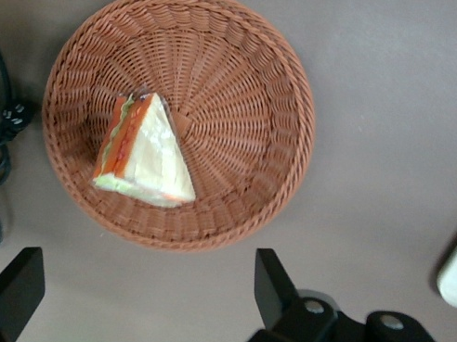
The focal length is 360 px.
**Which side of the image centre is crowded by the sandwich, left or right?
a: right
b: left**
b

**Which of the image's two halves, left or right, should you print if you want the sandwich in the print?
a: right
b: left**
b

